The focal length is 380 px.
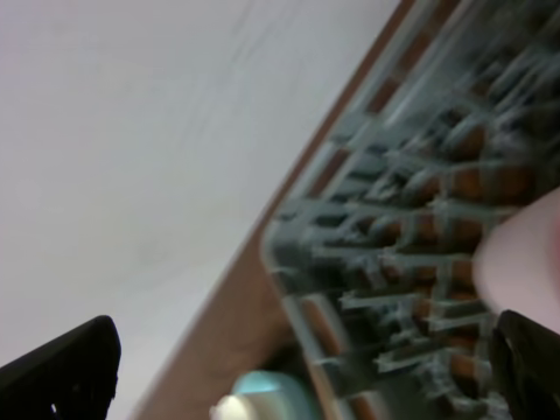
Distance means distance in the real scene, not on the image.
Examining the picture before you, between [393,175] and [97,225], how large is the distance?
0.344 m

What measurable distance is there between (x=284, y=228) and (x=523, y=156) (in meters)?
0.211

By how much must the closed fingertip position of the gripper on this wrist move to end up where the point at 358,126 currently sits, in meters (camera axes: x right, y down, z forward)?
(0.061, -0.104, 0.217)

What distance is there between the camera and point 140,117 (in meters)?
0.380

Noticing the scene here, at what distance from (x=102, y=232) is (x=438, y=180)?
386 millimetres

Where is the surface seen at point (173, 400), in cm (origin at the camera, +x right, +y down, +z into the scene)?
(-20.7, 37.1, 74.5)

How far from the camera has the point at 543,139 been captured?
0.261 metres

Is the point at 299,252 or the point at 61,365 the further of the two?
the point at 299,252

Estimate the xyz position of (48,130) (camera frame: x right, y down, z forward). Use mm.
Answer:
(-212, -74, 356)

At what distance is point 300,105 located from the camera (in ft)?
1.454

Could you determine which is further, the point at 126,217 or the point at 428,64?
the point at 126,217

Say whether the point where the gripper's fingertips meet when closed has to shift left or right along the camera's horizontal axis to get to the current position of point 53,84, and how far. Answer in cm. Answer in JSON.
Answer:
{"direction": "left", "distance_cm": 19.8}

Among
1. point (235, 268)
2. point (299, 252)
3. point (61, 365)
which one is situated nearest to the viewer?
point (61, 365)

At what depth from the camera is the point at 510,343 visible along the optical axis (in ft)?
0.277

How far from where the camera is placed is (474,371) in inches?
11.60

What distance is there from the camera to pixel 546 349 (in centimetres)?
7.2

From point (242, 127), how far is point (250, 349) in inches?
12.55

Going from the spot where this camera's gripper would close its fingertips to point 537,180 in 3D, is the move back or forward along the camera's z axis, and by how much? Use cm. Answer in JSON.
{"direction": "forward", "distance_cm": 16.8}

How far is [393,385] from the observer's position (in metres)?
0.314

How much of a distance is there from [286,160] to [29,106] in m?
0.279

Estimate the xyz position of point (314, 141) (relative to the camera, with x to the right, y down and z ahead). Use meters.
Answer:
(0.045, -0.087, 0.481)

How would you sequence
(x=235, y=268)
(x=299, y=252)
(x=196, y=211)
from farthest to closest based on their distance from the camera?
(x=235, y=268) > (x=196, y=211) > (x=299, y=252)

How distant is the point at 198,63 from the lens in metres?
0.362

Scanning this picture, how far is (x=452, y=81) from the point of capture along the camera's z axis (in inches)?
11.94

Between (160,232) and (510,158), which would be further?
(160,232)

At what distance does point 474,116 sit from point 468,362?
201mm

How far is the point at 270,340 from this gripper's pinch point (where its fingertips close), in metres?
0.447
